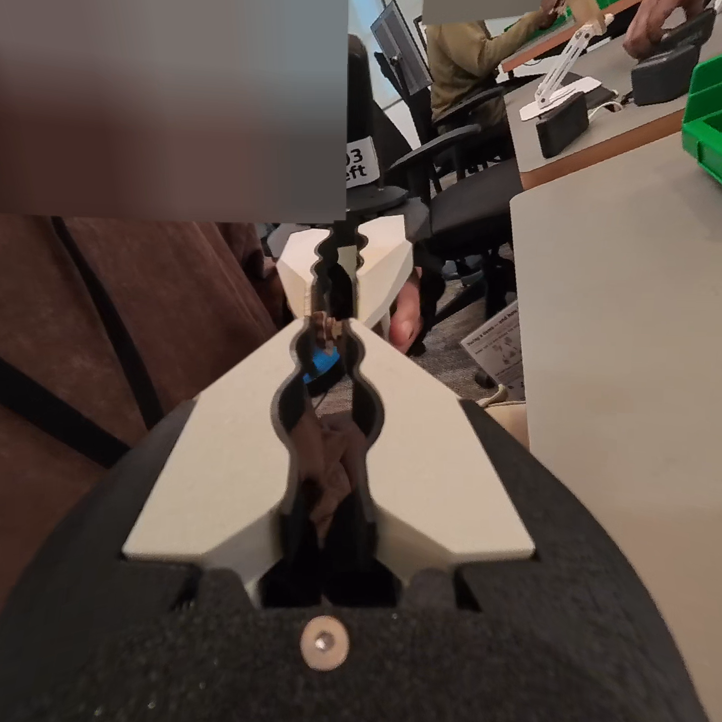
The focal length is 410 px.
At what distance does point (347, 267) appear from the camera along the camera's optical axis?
0.825 feet

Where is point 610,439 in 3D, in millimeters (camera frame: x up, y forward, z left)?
(-47, 256, -149)

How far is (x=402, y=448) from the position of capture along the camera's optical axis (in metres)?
0.083

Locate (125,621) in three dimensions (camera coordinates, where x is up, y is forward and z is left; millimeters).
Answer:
(-35, 53, 32)

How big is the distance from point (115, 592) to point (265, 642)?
0.082ft

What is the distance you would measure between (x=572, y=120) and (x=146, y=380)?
0.777 m

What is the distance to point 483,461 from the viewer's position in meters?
0.081

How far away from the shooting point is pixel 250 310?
31.1 centimetres

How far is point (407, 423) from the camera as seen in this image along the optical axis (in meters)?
0.089

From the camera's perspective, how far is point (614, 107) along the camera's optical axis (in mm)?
752

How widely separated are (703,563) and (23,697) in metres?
0.243

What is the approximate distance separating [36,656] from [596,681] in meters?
0.068

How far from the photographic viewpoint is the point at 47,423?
0.541 feet

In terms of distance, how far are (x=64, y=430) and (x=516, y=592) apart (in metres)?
0.189

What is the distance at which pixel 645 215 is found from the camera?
45.3 centimetres

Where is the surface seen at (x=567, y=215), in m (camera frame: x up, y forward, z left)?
(0.183, 0.534, -0.258)

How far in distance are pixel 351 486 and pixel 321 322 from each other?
234 millimetres

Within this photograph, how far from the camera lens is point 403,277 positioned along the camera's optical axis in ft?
0.618
